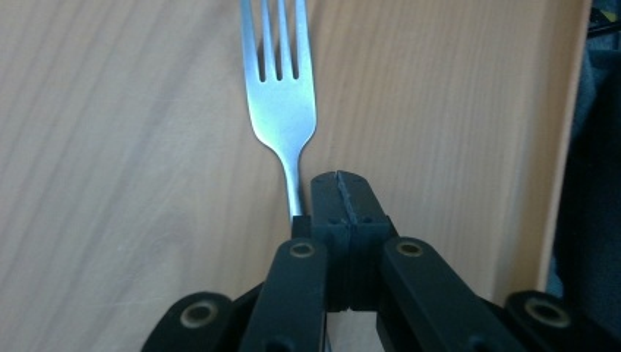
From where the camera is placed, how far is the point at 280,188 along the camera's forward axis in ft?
0.373

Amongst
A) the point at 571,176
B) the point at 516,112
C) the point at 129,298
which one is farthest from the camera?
the point at 571,176

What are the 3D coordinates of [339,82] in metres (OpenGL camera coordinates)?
(0.011, 0.035, -0.121)

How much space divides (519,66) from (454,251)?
8.1 cm

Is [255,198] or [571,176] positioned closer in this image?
[255,198]

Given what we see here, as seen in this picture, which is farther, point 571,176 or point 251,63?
point 571,176

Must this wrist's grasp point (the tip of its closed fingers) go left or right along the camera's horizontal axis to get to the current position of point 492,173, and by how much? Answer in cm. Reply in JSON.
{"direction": "right", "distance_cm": 6.1}

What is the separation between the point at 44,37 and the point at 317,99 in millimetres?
100

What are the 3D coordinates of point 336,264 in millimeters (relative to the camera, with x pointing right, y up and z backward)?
(6, -21, -75)

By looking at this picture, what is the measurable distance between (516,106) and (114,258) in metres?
0.160

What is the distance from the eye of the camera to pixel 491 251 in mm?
119

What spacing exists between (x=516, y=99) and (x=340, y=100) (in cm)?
7.2

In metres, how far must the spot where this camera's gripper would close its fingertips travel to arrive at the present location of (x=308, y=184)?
0.011

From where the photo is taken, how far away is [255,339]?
4.5 cm

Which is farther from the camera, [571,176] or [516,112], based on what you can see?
[571,176]

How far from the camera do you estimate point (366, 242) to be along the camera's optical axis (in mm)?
73

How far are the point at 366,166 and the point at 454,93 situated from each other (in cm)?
4.7

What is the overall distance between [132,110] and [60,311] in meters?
0.070

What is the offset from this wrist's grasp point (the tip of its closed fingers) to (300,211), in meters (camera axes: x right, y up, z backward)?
(-0.013, -0.005, 0.003)

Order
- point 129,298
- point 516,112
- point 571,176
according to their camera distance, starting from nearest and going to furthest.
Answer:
point 129,298
point 516,112
point 571,176

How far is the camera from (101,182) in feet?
0.355

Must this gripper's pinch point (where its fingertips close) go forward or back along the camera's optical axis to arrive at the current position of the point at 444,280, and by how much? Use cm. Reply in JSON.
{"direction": "back", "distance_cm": 5.6}

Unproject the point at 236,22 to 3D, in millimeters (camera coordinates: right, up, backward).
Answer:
(-28, 58, -120)

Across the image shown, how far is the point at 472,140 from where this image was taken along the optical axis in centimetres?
12.3

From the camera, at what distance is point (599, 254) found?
152mm

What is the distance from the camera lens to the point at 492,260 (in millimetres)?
118

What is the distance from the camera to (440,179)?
12.0cm
